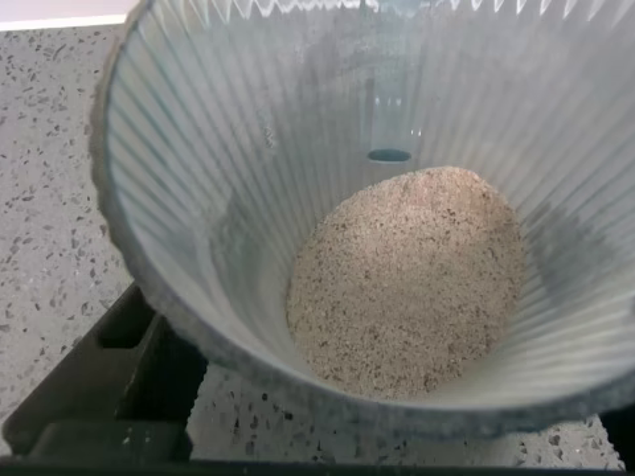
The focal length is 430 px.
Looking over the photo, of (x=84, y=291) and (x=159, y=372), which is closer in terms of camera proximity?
(x=159, y=372)

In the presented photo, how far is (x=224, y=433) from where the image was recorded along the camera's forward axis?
137mm

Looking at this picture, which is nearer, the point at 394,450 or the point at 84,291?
the point at 394,450

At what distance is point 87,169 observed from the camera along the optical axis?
0.601 feet

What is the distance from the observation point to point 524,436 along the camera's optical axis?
0.422 ft

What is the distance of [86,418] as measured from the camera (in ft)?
0.219

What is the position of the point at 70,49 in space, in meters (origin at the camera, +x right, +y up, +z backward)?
(-0.118, 0.091, -0.213)

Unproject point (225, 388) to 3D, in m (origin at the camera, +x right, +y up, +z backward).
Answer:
(-0.030, -0.049, -0.142)

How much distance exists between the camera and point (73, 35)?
217 millimetres

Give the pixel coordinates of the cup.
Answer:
[199, 198]

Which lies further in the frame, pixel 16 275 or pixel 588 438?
pixel 16 275

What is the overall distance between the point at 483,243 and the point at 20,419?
0.420ft

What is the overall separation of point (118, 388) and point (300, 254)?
0.086 meters

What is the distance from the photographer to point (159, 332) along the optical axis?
82 mm

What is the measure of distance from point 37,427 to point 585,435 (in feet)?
0.471

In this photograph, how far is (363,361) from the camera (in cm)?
13.7

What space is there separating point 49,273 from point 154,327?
10.7cm

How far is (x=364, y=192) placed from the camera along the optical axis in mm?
153
